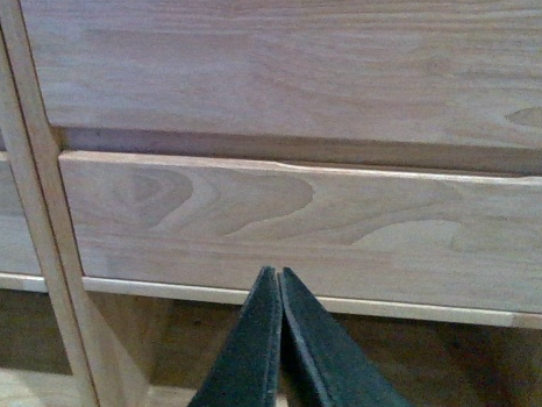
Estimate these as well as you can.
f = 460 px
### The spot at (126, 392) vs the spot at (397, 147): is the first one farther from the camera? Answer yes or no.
yes

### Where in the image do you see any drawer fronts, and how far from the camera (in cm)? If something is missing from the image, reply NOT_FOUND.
(328, 215), 38.2cm

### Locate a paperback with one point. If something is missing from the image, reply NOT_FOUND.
NOT_FOUND

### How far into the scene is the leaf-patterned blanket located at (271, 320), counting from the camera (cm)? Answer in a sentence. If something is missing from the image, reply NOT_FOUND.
NOT_FOUND

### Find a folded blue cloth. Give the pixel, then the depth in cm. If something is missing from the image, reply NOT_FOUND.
NOT_FOUND

